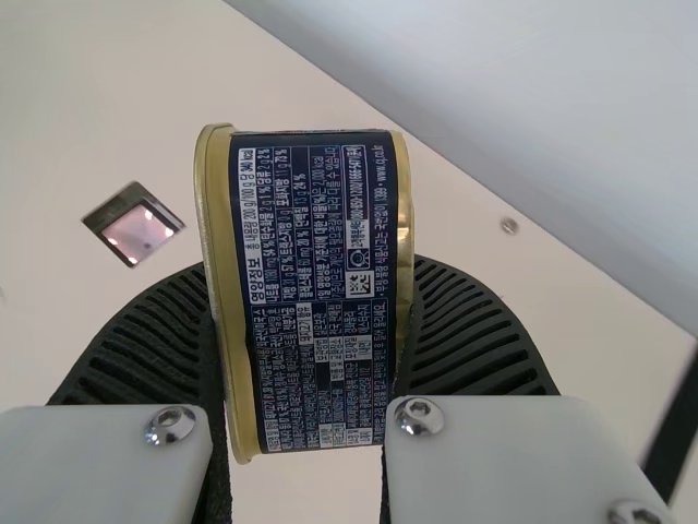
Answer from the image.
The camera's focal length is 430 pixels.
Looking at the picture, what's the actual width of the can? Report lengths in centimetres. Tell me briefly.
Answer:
The can is roughly 4.6cm across.
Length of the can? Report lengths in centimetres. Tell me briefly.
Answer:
In real life, the can is about 7.7cm long.
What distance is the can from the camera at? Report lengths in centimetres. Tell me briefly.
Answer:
The can is at a depth of 9.6cm.
